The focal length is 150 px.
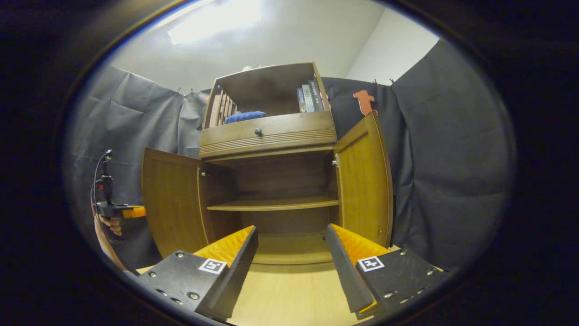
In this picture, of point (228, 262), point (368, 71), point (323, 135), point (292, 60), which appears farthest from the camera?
point (292, 60)

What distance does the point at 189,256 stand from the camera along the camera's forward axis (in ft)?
0.21

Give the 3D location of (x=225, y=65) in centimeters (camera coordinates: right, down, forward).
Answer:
(-92.8, -160.5, 151.8)

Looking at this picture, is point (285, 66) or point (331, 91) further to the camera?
point (331, 91)

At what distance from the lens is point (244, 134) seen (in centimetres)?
54.5

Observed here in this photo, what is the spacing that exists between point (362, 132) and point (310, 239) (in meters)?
0.75

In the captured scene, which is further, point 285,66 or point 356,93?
point 356,93

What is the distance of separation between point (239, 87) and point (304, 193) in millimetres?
872

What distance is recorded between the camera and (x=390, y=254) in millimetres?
61

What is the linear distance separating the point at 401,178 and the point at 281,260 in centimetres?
95.5

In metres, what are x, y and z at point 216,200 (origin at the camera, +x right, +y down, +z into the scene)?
(-0.346, 0.201, 0.611)

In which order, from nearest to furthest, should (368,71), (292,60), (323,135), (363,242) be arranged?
(363,242), (323,135), (368,71), (292,60)

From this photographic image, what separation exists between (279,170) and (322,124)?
442mm

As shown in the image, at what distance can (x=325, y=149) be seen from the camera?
1.698 ft

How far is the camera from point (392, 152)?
0.84 m

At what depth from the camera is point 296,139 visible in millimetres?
527

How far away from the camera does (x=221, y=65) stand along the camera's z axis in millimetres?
1489

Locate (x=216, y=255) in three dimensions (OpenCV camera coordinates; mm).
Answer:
(-57, 80, 80)

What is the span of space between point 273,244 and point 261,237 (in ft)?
0.45

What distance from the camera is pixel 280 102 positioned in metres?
0.97

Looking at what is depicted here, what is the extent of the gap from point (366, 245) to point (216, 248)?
12.5cm

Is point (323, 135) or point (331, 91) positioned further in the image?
point (331, 91)

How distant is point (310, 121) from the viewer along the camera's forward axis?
53.3 cm
